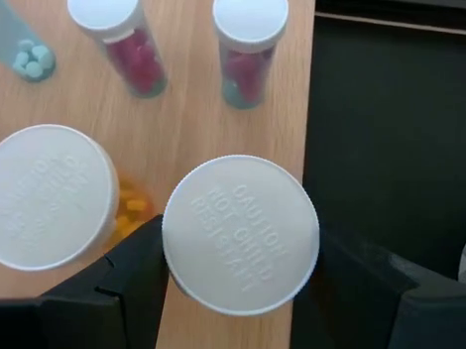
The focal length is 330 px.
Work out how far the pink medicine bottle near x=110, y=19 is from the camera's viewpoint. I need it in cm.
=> 12.1 cm
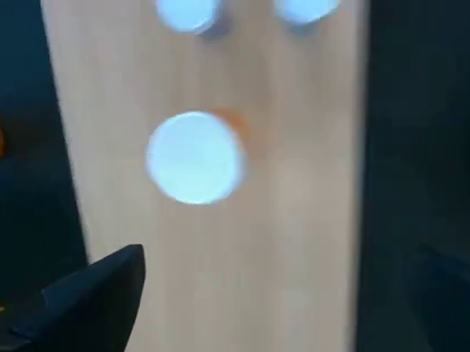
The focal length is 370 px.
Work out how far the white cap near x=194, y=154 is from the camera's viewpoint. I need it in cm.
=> 18.2 cm
